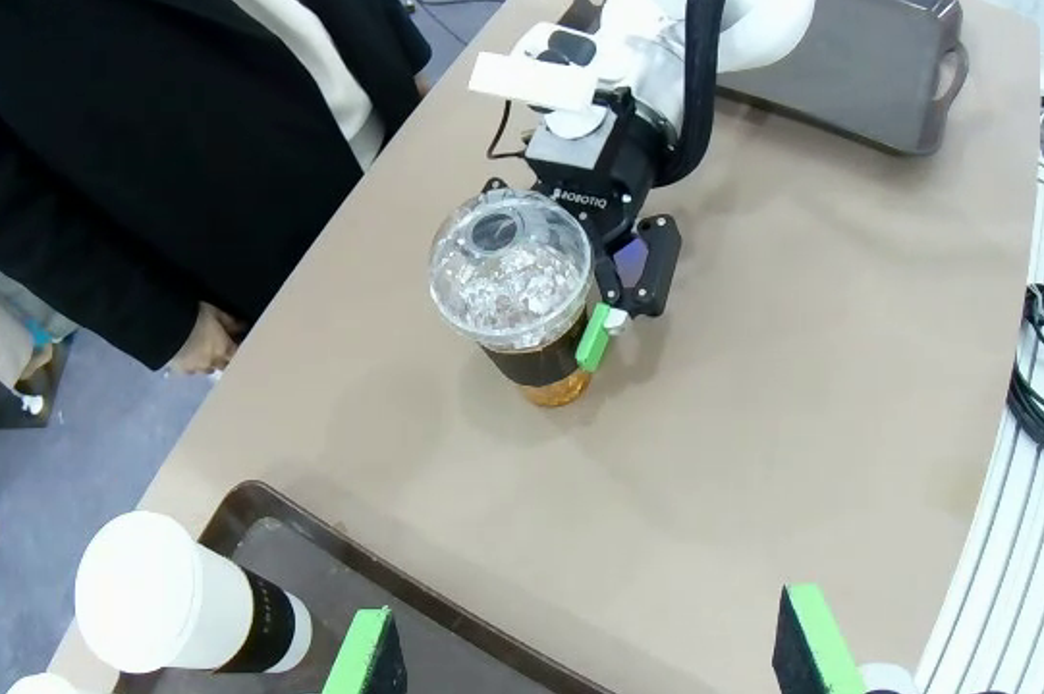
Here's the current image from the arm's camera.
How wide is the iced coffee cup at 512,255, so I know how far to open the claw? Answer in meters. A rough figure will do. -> about 0.08 meters
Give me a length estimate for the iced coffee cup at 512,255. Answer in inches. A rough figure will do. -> about 5 inches
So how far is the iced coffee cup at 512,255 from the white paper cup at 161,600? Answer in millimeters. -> about 260 millimeters
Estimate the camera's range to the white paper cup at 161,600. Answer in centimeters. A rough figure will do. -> about 33 centimeters
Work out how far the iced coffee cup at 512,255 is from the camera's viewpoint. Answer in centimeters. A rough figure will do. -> about 36 centimeters
